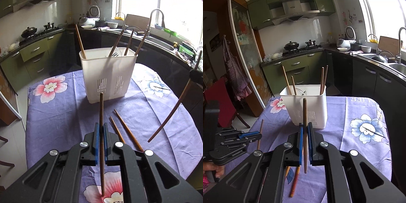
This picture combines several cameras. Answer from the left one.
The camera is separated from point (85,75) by 22.2 centimetres.
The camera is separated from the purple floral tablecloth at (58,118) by 27.2 centimetres.
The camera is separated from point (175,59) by 52.6 centimetres.
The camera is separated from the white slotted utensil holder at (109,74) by 23.7 centimetres.
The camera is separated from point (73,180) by 4.1 centimetres.
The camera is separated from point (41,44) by 107.2 centimetres.
